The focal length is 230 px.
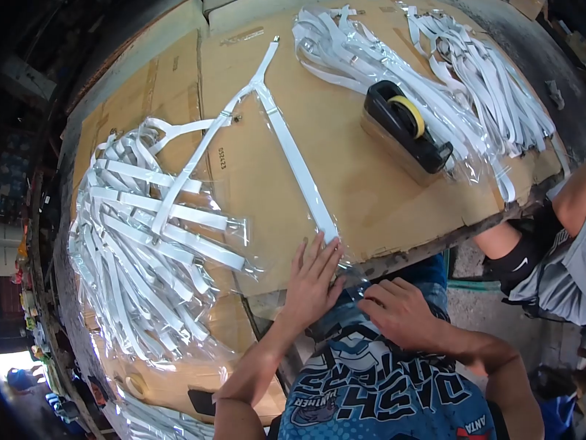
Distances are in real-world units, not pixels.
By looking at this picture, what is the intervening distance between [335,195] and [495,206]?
36.7 cm

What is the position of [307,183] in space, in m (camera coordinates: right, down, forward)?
(0.027, -0.070, 0.425)

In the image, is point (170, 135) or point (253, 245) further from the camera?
point (170, 135)

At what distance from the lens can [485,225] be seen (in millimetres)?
357

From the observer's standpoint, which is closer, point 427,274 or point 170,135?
point 427,274

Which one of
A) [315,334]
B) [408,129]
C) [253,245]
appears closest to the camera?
[408,129]

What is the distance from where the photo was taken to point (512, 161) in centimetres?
34.1

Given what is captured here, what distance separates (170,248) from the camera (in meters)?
0.44

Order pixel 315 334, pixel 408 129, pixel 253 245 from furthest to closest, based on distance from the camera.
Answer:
pixel 315 334
pixel 253 245
pixel 408 129

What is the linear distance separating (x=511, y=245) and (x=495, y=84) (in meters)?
0.43

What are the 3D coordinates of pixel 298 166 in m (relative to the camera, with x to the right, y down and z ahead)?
(0.010, -0.105, 0.438)

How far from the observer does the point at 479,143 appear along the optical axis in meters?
0.35

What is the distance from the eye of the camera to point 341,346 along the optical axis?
0.34 metres

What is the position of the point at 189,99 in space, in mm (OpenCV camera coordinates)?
(-292, -328, 511)

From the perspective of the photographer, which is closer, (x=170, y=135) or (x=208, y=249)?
(x=208, y=249)

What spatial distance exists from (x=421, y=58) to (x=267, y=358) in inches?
31.10

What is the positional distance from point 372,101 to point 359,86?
119 mm

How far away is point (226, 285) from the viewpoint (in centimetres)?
42.5

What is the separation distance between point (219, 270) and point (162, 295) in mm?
164

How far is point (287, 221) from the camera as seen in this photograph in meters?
0.43

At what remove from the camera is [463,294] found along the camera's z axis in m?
0.95

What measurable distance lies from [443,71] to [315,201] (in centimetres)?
47.9

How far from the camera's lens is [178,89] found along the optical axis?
0.53 meters
